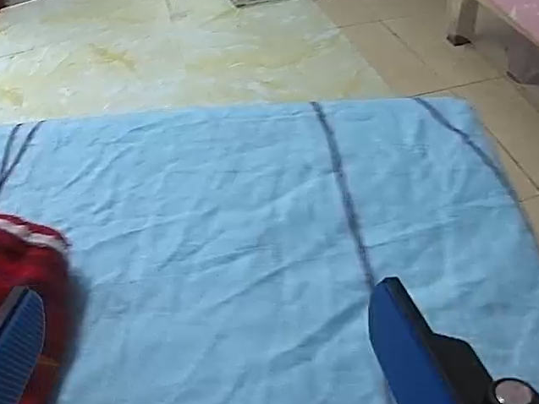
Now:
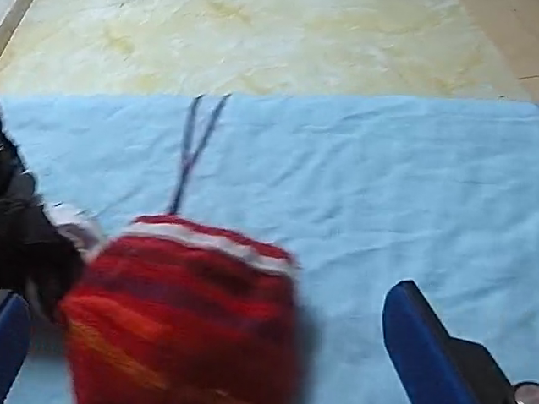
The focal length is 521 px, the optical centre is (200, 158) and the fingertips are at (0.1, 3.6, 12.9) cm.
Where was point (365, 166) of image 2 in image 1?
[142, 167]
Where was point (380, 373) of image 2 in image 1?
[134, 326]
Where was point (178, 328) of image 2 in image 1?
out of view
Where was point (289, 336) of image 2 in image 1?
[60, 298]
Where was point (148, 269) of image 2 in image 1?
out of view
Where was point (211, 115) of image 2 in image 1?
[26, 137]
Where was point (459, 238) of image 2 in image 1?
[215, 217]
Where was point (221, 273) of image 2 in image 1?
out of view
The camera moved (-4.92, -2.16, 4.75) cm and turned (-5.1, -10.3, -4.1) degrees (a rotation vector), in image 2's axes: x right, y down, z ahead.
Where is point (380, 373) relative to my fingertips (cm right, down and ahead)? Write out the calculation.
Same point in image 1: (134, 326)
Lens distortion: too large to triangulate
Depth by eye ~ 14.3 cm
Right of the camera ~ 5.5 cm
Down from the camera ~ 6.6 cm
From the fingertips = (right, down, depth) - fingertips = (5.5, 6.6, 14.3) - (0.1, 3.6, 12.9) = (5.4, 3.0, 1.4) cm
Between the fingers? no
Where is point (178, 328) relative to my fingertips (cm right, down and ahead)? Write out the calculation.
Same point in image 1: out of view, so can't triangulate
Depth by eye ~ 13.1 cm
Right of the camera = (x - centre x) * depth / focal length = (178 - 200) * 13.1 / 521 = -0.6 cm
Down from the camera = (y - centre y) * depth / focal length = (328 - 158) * 13.1 / 521 = 4.3 cm
From the fingertips = (right, down, depth) - fingertips = (-0.6, 4.3, 13.1) - (0.1, 3.6, 12.9) = (-0.7, 0.7, 0.2) cm
Between the fingers? yes
